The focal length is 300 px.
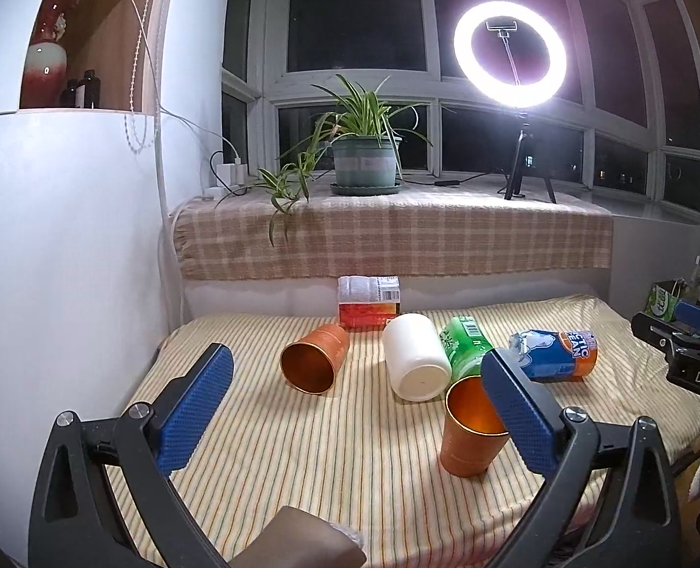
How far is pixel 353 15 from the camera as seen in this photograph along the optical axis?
89.1 cm

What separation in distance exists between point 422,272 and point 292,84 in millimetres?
973

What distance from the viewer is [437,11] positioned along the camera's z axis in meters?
0.850

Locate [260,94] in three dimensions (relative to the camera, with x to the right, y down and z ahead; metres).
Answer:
(-0.362, -0.744, 0.990)

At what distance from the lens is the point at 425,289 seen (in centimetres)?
54.1

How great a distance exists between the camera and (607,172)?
1.111 m

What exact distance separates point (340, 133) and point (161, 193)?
1.183 ft

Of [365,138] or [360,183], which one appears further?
[360,183]

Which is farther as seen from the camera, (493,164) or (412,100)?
(493,164)

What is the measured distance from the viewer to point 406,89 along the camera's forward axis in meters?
1.011

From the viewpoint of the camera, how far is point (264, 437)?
28.6 centimetres

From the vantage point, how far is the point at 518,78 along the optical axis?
0.460 meters

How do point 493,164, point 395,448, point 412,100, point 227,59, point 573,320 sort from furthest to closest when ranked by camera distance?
point 493,164, point 412,100, point 227,59, point 573,320, point 395,448

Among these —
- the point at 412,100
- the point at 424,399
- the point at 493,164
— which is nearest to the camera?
the point at 424,399

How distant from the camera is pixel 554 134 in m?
1.094

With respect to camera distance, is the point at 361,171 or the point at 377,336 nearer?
the point at 377,336

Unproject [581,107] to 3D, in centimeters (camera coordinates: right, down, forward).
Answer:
(117.7, -86.9, 98.8)

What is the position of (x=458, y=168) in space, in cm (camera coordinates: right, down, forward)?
(46.4, -48.8, 116.4)

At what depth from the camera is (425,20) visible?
874mm

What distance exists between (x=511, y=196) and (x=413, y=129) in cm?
74.8

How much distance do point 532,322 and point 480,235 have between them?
0.607 feet

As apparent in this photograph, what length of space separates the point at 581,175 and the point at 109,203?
1.827 metres

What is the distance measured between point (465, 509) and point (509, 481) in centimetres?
5.4
